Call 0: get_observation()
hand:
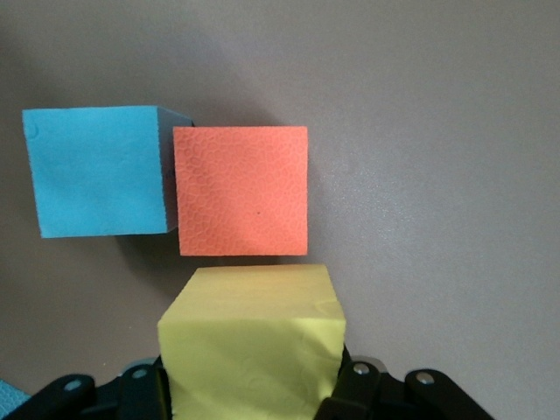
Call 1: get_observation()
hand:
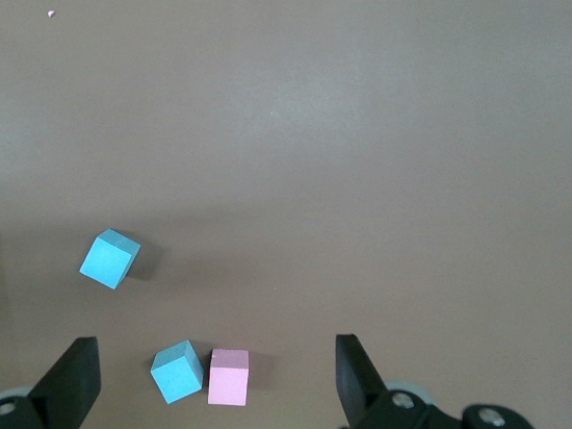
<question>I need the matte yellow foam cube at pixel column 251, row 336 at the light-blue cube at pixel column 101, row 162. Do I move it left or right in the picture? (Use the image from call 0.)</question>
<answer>Left</answer>
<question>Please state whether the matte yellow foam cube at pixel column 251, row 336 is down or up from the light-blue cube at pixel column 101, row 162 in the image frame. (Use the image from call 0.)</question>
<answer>Down</answer>
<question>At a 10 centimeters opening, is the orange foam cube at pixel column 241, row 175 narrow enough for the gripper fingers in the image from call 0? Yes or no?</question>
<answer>Yes</answer>
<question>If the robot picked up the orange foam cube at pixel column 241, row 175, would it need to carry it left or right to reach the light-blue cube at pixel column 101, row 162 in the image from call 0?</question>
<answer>Left</answer>
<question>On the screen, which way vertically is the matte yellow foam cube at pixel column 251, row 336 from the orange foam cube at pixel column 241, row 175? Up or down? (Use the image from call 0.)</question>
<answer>Down</answer>
